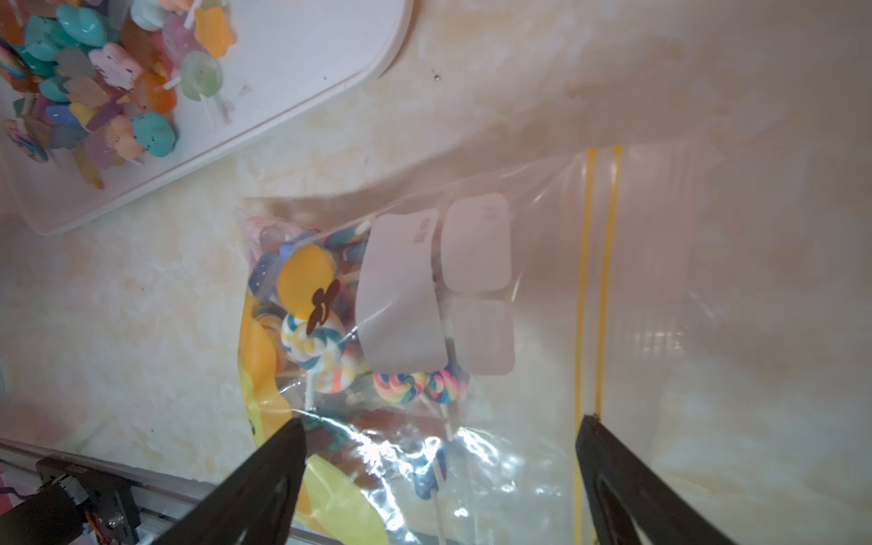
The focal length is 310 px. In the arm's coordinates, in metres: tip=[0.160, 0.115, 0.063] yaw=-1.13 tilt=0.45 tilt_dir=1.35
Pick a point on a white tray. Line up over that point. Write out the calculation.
White tray: at (310, 48)
Going straight down, the gripper lands at: (482, 354)
Gap right in the picture ≈ -0.086 m
Gap up in the picture ≈ 0.134 m
Picture right, in the arm's axes = (cos(yaw), sin(yaw)) = (cos(-1.13), sin(-1.13)) = (0.427, -0.904)
Picture up, in the arm's axes = (-sin(yaw), cos(yaw)) = (0.904, 0.427)
Move = gap right × picture right + gap up × picture up = -0.086 × (0.427, -0.904) + 0.134 × (0.904, 0.427) = (0.084, 0.135) m
Target = tip + move = (0.160, 0.115) + (0.084, 0.135) = (0.244, 0.250) m
Distance to move = √(0.084² + 0.135²) = 0.159 m
Lined up before moving (within 0.02 m)? 0.159 ≥ 0.02, so no
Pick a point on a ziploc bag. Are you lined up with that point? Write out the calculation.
Ziploc bag: at (401, 275)
Going straight down, the gripper lands at: (482, 354)
Gap right in the picture ≈ -0.017 m
Gap up in the picture ≈ 0.046 m
Picture right, in the arm's axes = (cos(yaw), sin(yaw)) = (cos(-1.13), sin(-1.13)) = (0.427, -0.904)
Picture up, in the arm's axes = (-sin(yaw), cos(yaw)) = (0.904, 0.427)
Move = gap right × picture right + gap up × picture up = -0.017 × (0.427, -0.904) + 0.046 × (0.904, 0.427) = (0.034, 0.035) m
Target = tip + move = (0.160, 0.115) + (0.034, 0.035) = (0.194, 0.150) m
Distance to move = √(0.034² + 0.035²) = 0.049 m
Lined up (within 0.02 m)? 0.049 ≥ 0.02, so no
